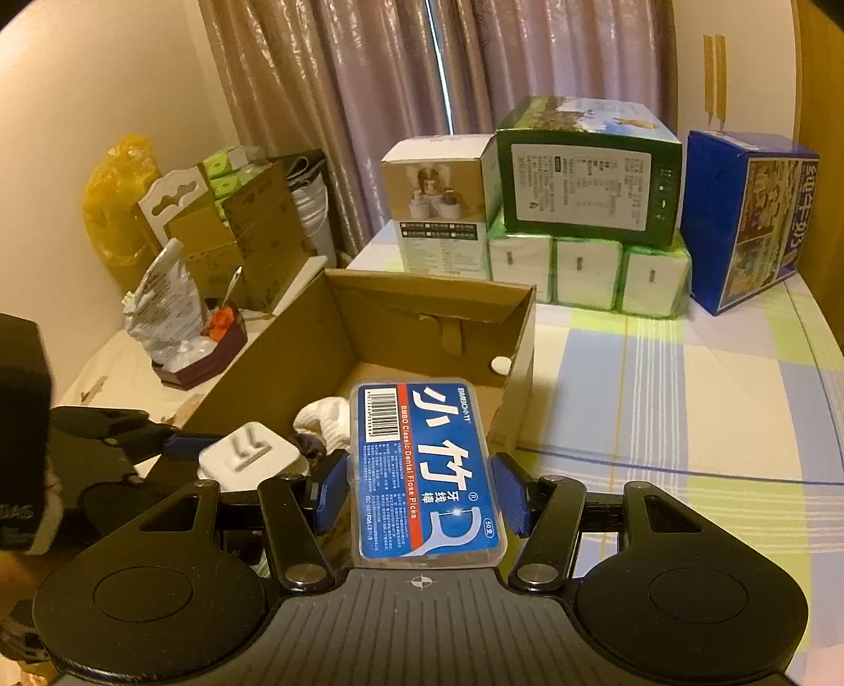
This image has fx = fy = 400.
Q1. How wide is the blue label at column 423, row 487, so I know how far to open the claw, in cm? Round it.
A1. 4 cm.

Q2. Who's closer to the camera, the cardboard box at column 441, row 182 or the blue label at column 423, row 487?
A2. The blue label.

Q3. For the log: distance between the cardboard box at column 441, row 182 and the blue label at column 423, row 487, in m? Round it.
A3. 0.43 m.

